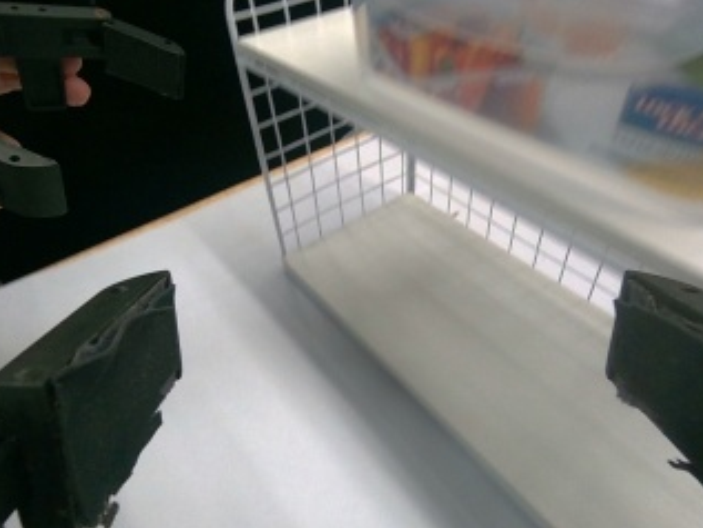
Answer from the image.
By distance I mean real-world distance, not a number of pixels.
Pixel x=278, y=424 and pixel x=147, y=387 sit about 27.2cm from each other.
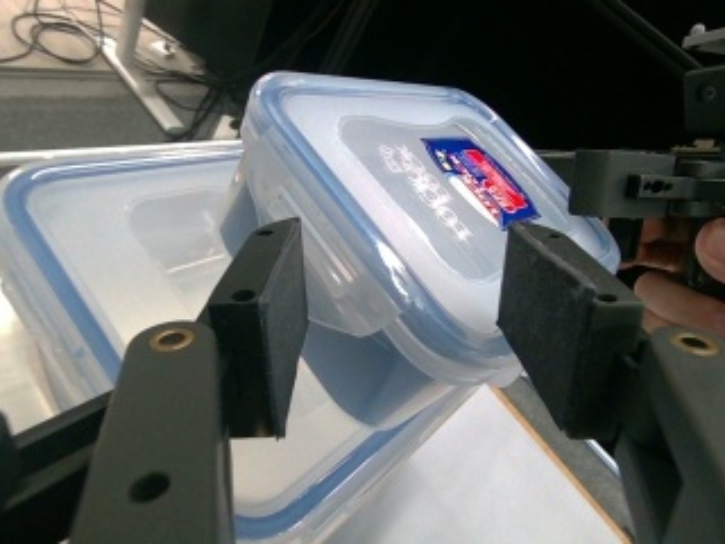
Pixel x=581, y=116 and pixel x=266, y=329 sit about 113.2cm from each other.
